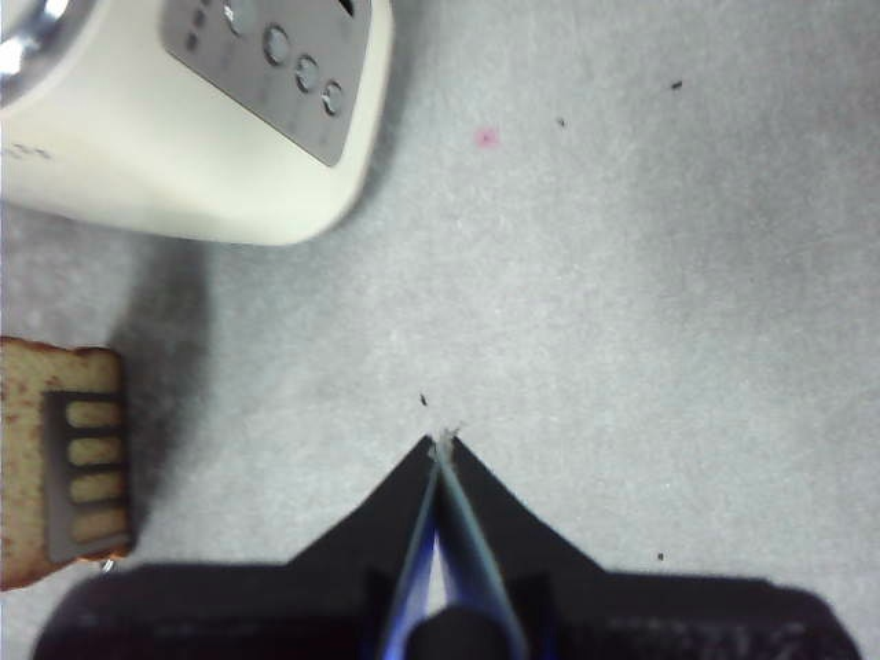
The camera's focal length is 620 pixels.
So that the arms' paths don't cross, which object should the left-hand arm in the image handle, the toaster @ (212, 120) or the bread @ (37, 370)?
the bread
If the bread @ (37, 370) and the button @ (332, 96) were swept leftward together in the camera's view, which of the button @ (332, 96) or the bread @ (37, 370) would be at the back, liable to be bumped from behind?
the button
